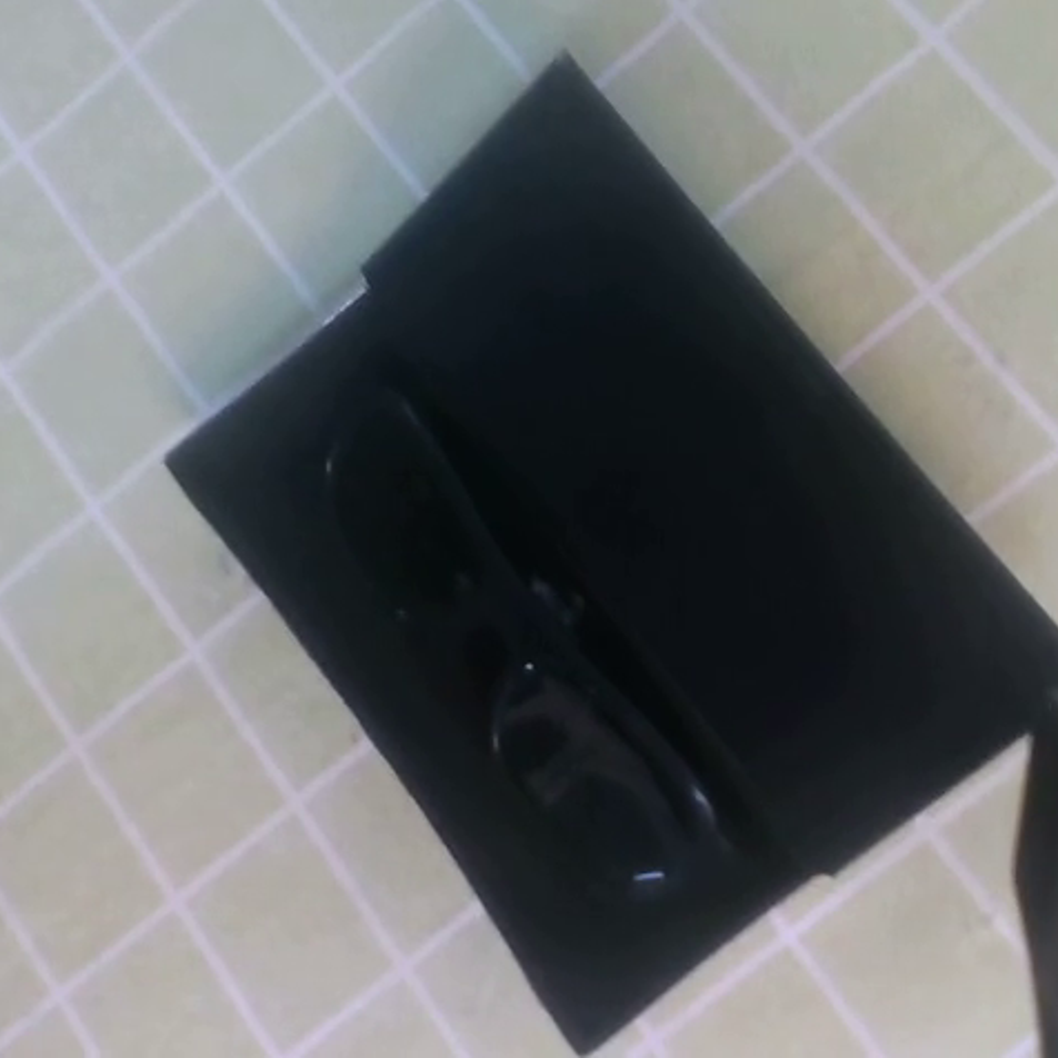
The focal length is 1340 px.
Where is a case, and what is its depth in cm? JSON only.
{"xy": [803, 503], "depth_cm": 28.0}
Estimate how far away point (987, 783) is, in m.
0.31
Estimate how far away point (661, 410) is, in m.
0.29
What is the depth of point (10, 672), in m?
0.35
